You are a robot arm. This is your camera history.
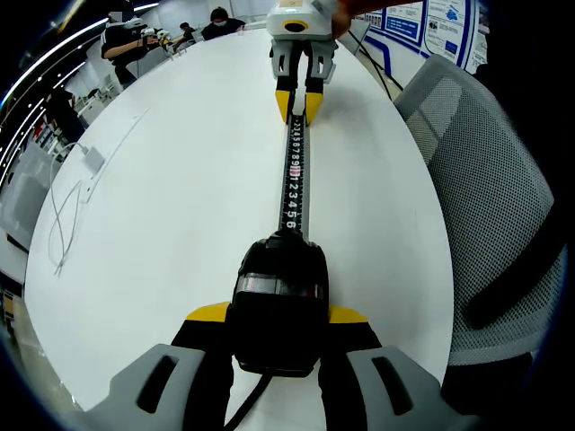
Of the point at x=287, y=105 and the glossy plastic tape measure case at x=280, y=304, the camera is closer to the glossy plastic tape measure case at x=280, y=304.
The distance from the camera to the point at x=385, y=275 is 6.1 in.
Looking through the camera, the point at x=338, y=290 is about 6.1 in away.
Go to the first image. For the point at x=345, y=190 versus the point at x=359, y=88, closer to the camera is the point at x=345, y=190.
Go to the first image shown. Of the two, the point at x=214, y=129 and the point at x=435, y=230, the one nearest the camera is the point at x=435, y=230.
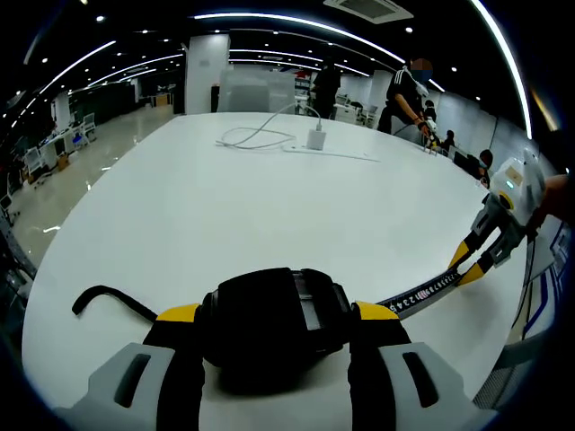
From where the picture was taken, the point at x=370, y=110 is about 178.2 in away.
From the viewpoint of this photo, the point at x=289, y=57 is 165.2 in away.
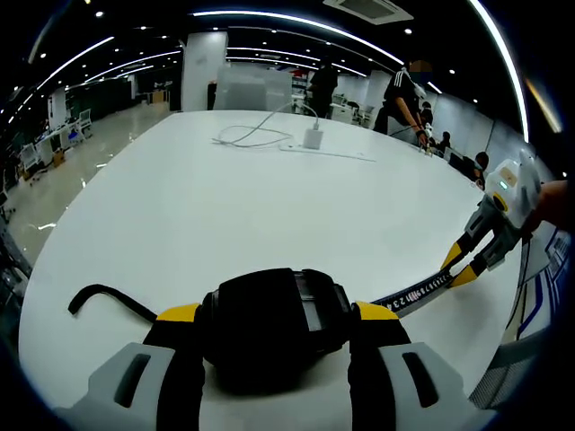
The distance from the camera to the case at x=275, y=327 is 2.5 in.
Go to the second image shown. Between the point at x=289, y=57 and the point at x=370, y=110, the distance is 115.0 in.
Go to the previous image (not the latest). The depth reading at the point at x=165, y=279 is 6.0 in.
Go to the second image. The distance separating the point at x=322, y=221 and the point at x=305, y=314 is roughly 7.6 in.
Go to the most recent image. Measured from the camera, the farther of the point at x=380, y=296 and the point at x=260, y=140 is the point at x=260, y=140.
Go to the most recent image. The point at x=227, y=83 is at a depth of 32.0 in.
